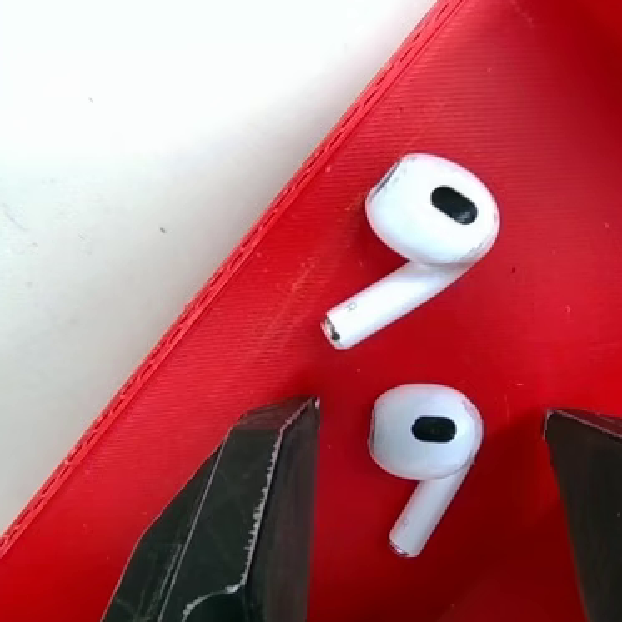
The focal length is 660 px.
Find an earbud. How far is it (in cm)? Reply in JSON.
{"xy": [424, 424], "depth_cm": 9.4}
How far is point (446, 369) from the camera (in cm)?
10.4
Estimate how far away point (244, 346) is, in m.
0.097
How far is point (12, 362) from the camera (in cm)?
9.7
